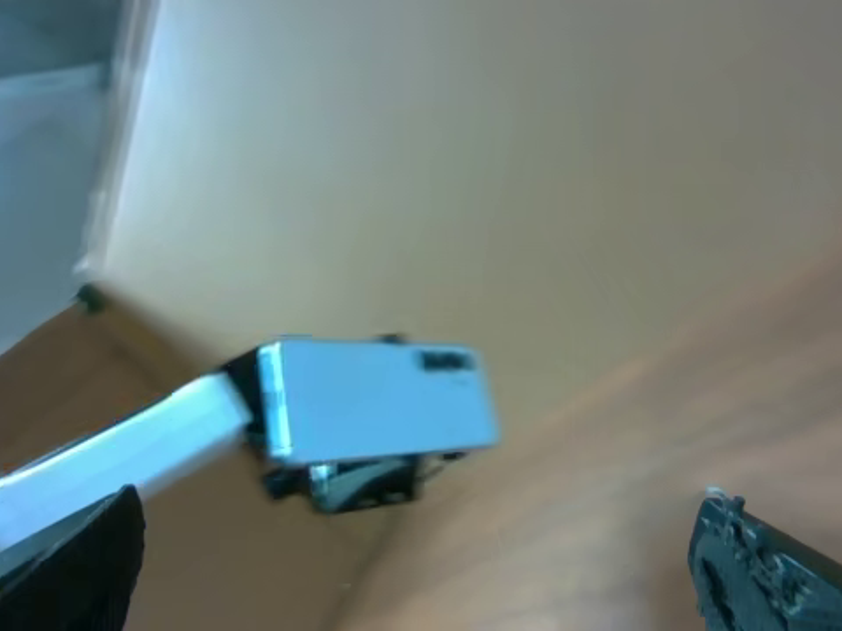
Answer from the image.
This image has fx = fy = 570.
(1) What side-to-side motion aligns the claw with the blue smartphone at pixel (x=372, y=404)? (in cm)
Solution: left by 2.8 cm
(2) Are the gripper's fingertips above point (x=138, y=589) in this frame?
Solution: yes
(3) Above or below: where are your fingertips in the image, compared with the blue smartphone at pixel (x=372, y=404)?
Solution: below
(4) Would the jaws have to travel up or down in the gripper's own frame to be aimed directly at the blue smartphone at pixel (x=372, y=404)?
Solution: down
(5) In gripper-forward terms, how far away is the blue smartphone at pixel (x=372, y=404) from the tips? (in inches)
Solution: 8.1 in
